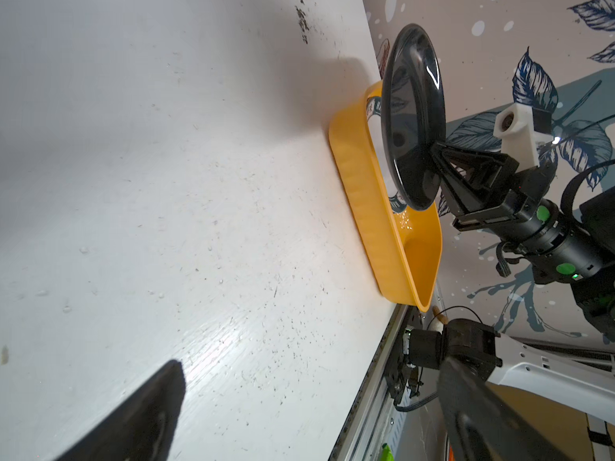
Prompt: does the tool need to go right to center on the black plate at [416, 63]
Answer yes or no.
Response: yes

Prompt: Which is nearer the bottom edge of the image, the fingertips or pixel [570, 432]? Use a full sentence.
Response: Pixel [570, 432] is closer to the bottom edge than the fingertips.

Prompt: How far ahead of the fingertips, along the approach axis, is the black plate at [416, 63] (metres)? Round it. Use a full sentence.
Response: Ignoring sideways offset, the black plate at [416, 63] is ahead of the fingertips along the approach axis by 0.22 metres.

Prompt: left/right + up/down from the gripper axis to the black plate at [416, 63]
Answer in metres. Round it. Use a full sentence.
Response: To line the gripper up with the black plate at [416, 63] in its own frame, it should move 0.10 metres to the right and 0.10 metres up.

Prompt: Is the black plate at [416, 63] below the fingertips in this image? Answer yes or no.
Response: No.

